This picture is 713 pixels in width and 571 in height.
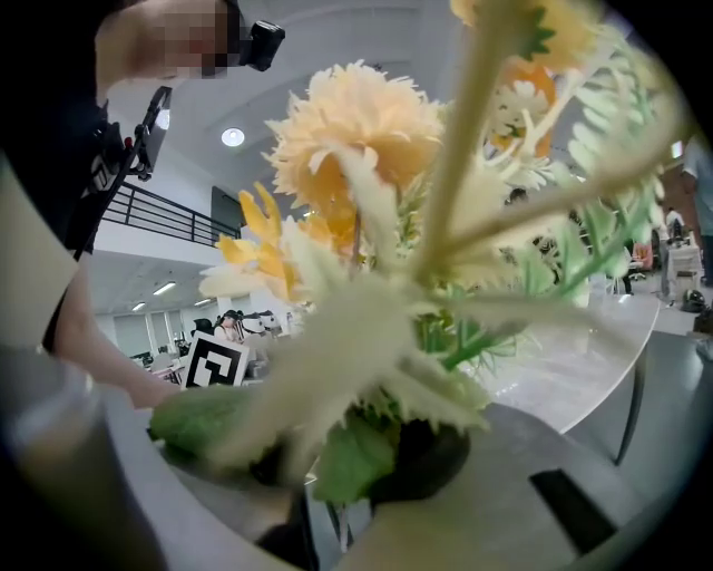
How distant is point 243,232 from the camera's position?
13.856 feet

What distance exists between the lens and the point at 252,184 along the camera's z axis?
13.207 feet

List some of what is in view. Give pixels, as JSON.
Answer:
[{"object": "tabletop", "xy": [579, 358]}]
